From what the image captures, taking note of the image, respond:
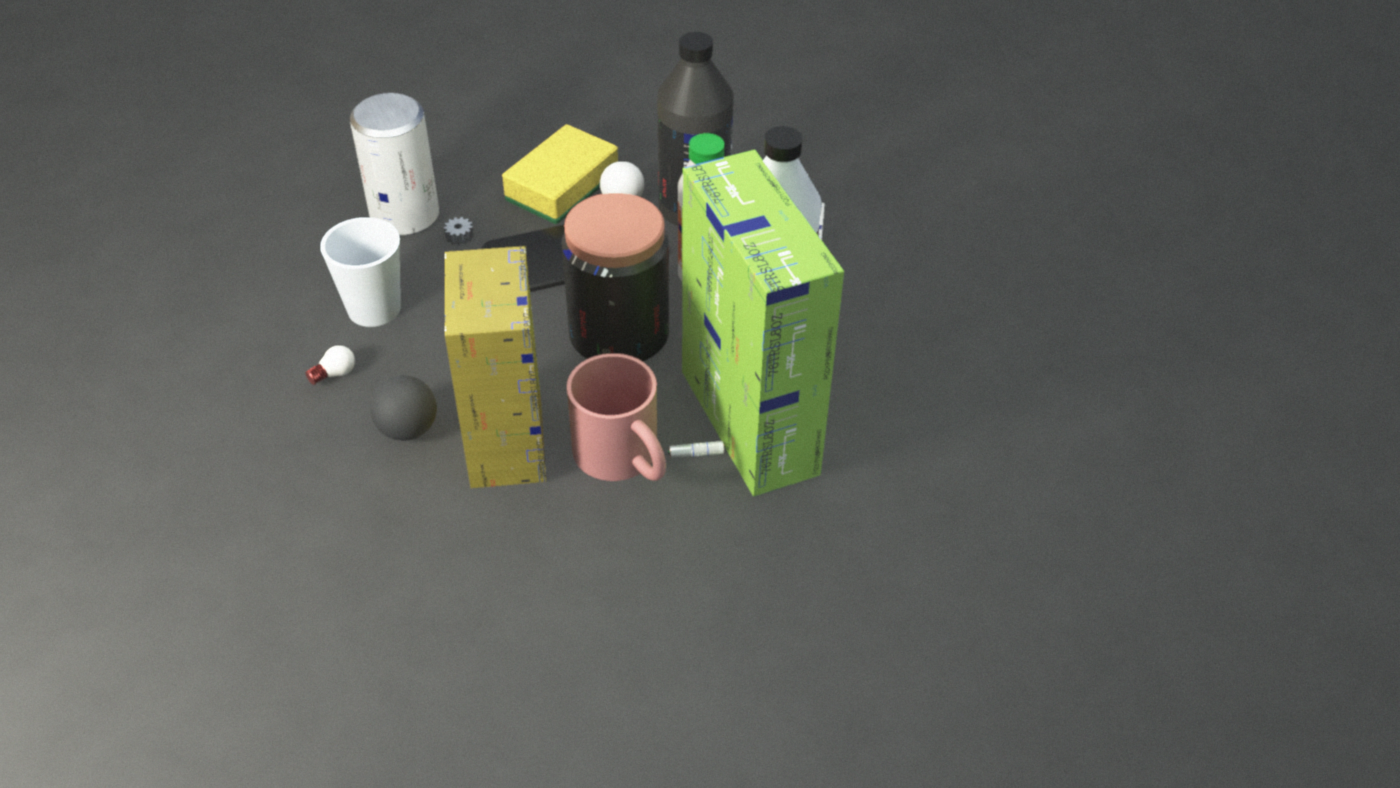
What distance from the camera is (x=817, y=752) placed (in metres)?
0.97

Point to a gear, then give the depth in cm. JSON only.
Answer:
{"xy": [458, 231], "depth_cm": 132.3}

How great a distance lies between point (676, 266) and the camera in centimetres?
131.2

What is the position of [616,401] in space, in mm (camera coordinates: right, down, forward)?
(-69, 6, 1162)

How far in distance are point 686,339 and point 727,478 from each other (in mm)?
126

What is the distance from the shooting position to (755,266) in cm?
97.8

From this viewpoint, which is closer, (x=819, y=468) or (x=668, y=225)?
(x=819, y=468)

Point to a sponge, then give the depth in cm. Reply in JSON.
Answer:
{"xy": [559, 173], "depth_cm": 135.3}

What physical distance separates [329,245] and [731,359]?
1.279ft

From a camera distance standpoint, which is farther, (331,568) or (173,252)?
(173,252)

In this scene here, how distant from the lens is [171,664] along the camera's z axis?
3.312 feet

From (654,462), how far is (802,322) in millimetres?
172

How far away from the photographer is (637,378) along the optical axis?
3.717 feet

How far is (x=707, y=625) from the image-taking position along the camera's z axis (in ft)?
3.40

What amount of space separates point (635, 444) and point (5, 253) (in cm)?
65.7

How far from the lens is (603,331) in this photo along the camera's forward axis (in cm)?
118.4

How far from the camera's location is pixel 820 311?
1.00m

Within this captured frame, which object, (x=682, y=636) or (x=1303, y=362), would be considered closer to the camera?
(x=682, y=636)

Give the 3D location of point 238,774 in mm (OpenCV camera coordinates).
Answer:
(-314, 259, 951)
